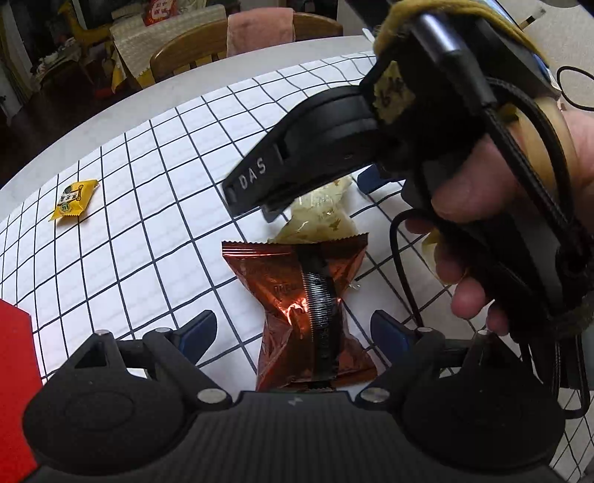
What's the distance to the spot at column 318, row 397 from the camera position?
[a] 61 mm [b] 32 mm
[a] 61 mm

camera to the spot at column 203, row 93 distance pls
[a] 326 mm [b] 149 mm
[a] 326 mm

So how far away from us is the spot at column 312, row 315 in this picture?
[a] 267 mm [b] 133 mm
[b] 133 mm

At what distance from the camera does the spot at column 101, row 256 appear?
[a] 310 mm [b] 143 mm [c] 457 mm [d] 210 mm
[d] 210 mm

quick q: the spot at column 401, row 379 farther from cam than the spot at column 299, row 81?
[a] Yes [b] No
[b] No

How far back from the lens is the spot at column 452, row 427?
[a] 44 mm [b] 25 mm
[a] 44 mm

